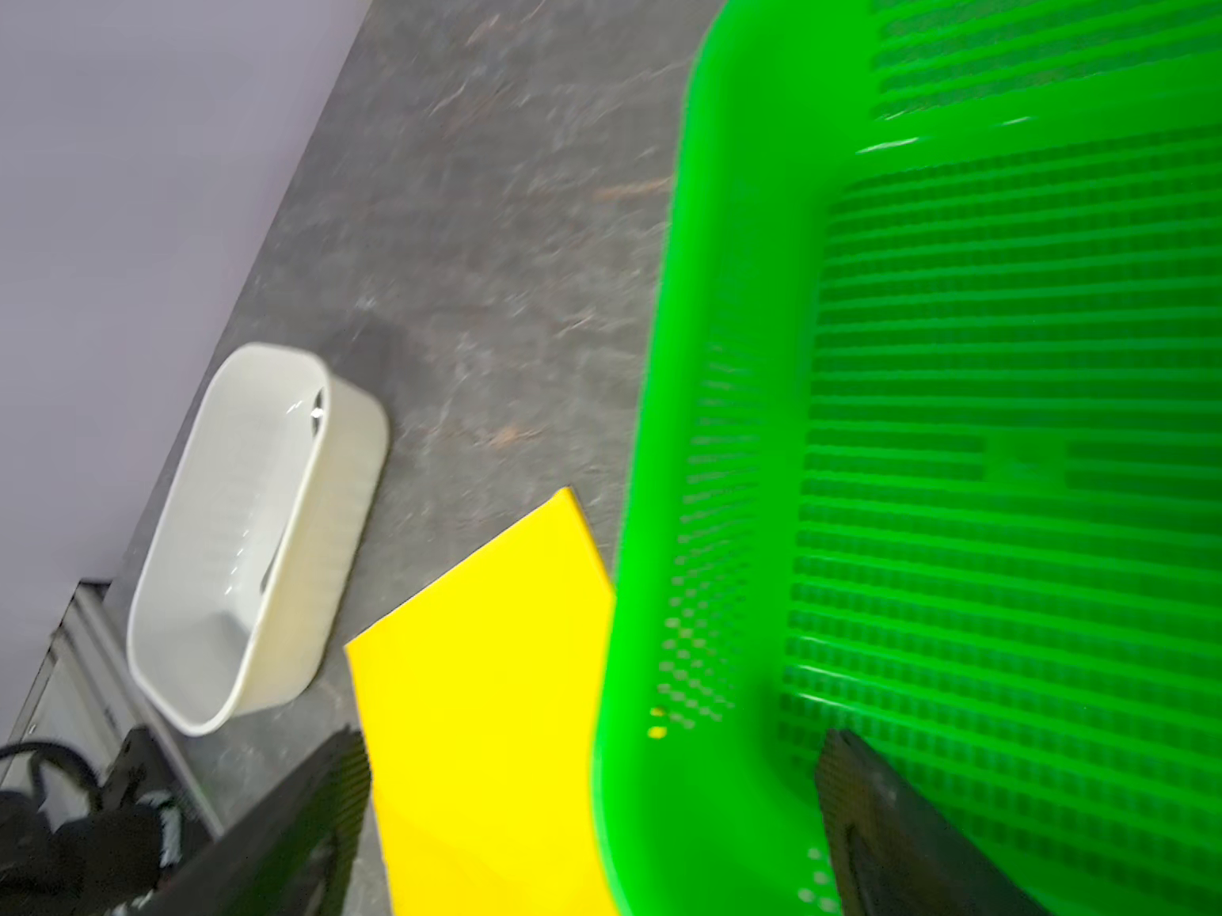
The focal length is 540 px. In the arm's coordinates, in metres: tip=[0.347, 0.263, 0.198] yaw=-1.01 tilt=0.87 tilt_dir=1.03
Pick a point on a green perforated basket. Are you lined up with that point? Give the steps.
Green perforated basket: pixel (1056, 493)
Where the gripper would land, going straight down: (763, 679)
Gap right in the picture: about 0.118 m
Gap up in the picture: about 0.068 m
Picture right, in the arm's axes = (cos(yaw), sin(yaw)) = (cos(-1.01), sin(-1.01)) = (0.532, -0.847)
Picture up, in the arm's axes = (-sin(yaw), cos(yaw)) = (0.847, 0.532)
Move = gap right * picture right + gap up * picture up = 0.118 * (0.532, -0.847) + 0.068 * (0.847, 0.532) = (0.120, -0.064) m
New position = tip + move = (0.347, 0.263) + (0.120, -0.064) = (0.467, 0.199) m
Length of the move = sqrt(0.120^2 + (-0.064)^2) = 0.136 m
Lined up (within 0.02 m)? 0.136 >= 0.02, so no
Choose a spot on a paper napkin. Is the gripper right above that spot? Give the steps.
Paper napkin: pixel (489, 699)
Where the gripper would land, going straight down: (763, 679)
Gap right in the picture: about -0.162 m
Gap up in the picture: about -0.017 m
Picture right, in the arm's axes = (cos(yaw), sin(yaw)) = (cos(-1.01), sin(-1.01)) = (0.532, -0.847)
Picture up, in the arm's axes = (-sin(yaw), cos(yaw)) = (0.847, 0.532)
Move = gap right * picture right + gap up * picture up = -0.162 * (0.532, -0.847) + (-0.017) * (0.847, 0.532) = (-0.101, 0.128) m
New position = tip + move = (0.347, 0.263) + (-0.101, 0.128) = (0.246, 0.391) m
Length of the move = sqrt((-0.101)^2 + 0.128^2) = 0.163 m
Lined up (within 0.02 m)? 0.163 >= 0.02, so no
